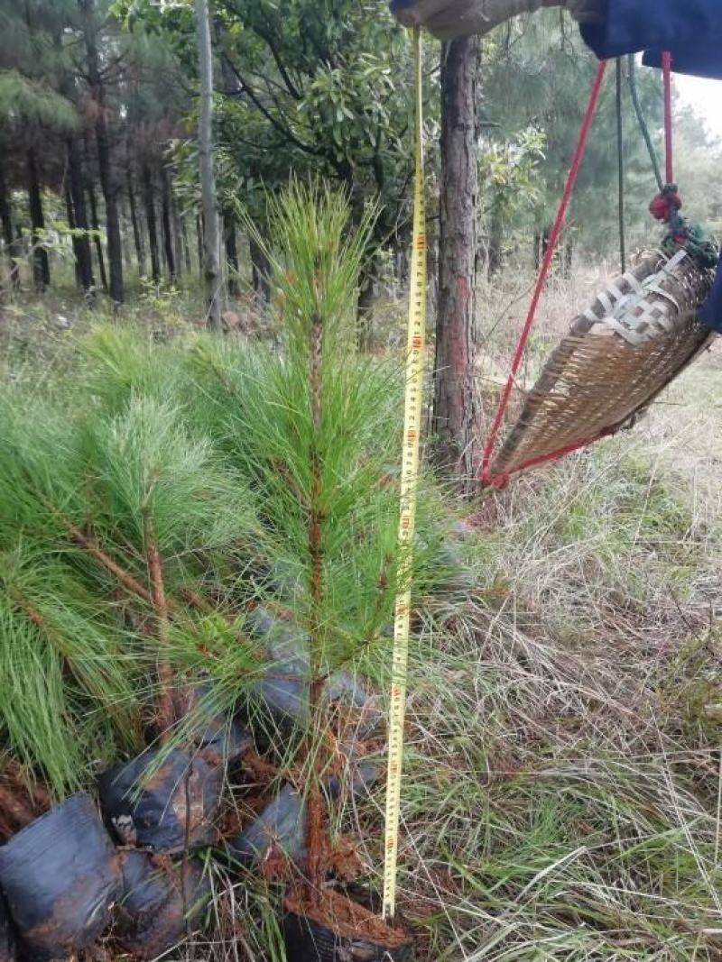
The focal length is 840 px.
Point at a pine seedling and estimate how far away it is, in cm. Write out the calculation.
Location: (321, 468)
Edges: (312, 188), (317, 901)
Apparent size = √((317 - 312)² + (901 - 188)²) = 713 px
True size ≈ 71.8 cm
Distance = focal length · true size / apparent size = 840 · 71.8 / 713 = 84.6 cm
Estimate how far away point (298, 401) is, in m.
0.777
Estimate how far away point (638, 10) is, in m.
1.026
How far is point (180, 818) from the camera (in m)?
1.049
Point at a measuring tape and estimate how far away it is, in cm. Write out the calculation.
Location: (410, 505)
Edges: (390, 916), (417, 27)
Apparent size = √((417 - 390)² + (916 - 27)²) = 889 px
True size ≈ 104.5 cm
Distance = focal length · true size / apparent size = 840 · 104.5 / 889 = 98.7 cm
